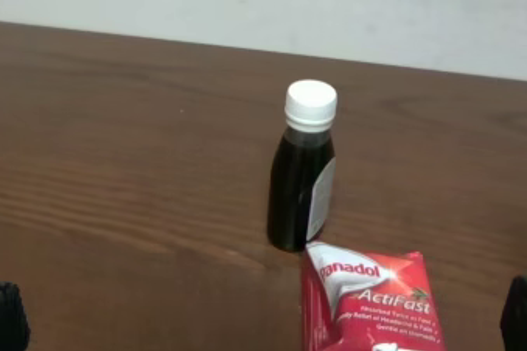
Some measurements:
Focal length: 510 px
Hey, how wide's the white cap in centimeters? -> 2.8
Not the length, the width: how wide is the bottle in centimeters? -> 3.7
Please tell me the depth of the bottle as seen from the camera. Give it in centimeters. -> 31.0
